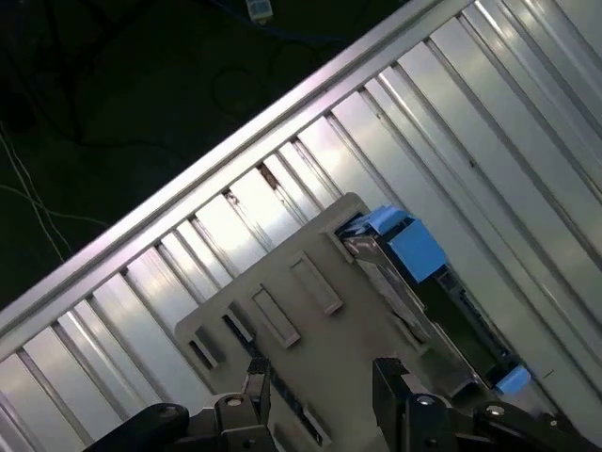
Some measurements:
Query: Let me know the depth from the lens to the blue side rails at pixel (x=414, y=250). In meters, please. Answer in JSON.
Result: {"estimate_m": 0.187}
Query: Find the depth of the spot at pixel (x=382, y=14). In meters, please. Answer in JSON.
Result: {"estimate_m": 1.203}
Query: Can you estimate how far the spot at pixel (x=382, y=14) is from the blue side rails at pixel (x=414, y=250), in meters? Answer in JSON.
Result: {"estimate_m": 1.258}
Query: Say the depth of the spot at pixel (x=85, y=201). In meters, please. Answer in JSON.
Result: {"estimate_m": 1.180}
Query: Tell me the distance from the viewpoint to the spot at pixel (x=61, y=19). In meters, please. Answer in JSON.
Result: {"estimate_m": 1.167}
